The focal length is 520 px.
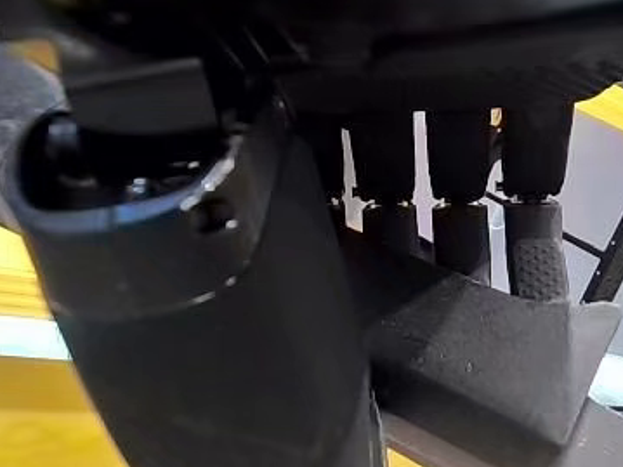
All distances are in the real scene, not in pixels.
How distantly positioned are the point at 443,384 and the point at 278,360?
0.111ft

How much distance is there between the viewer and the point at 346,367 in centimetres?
7.5

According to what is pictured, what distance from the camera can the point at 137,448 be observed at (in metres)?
0.07

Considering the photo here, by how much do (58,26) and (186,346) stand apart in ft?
0.12

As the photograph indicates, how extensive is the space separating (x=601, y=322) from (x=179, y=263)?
7.8 cm

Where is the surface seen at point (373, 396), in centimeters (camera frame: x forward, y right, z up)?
(8.6, 1.0, -2.7)

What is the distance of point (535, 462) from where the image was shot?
0.09 metres

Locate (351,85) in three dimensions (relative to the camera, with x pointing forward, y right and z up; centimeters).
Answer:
(7.1, 0.5, 2.0)

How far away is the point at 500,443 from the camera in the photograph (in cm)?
8.5

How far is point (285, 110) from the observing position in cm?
6.5

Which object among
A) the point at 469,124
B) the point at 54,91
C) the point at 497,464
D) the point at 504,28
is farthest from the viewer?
the point at 54,91

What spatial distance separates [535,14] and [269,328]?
0.05 m

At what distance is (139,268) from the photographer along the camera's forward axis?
0.06 metres

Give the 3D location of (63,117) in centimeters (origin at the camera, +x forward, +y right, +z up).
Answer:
(6.5, -2.7, 1.3)

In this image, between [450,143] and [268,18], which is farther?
[450,143]

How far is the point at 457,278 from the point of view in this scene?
3.84 inches

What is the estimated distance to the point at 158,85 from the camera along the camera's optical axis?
0.06 m

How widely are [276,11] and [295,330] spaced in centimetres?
3.7

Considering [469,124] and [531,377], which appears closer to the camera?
[531,377]

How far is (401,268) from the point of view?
101 millimetres

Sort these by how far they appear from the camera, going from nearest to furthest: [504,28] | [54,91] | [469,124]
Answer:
1. [504,28]
2. [469,124]
3. [54,91]

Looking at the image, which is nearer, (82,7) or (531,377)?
(82,7)
